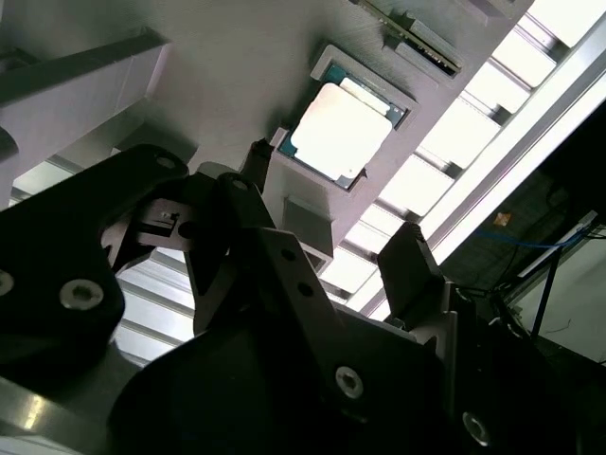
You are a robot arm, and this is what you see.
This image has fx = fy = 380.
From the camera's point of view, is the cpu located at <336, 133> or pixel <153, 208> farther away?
The cpu located at <336, 133>.
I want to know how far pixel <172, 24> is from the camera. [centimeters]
~18.2 centimeters.
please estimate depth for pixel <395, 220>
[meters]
~0.250 meters.
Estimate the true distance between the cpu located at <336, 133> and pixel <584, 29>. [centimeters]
~13.4 centimeters.
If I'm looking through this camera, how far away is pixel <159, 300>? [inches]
~11.5 inches.
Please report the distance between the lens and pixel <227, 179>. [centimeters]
~11.4 centimeters.
